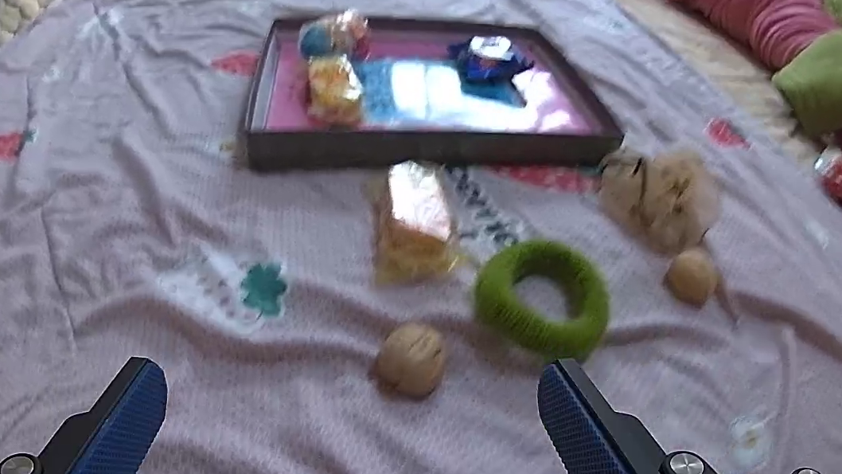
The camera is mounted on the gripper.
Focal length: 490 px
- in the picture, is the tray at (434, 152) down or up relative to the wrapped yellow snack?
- up
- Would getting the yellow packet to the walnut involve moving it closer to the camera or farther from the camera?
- closer
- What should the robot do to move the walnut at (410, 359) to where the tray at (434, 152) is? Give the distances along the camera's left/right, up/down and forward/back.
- 34 millimeters right, then 114 millimeters up, then 141 millimeters forward
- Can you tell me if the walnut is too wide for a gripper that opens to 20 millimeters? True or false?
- true
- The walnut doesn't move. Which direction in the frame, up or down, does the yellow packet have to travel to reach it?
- down
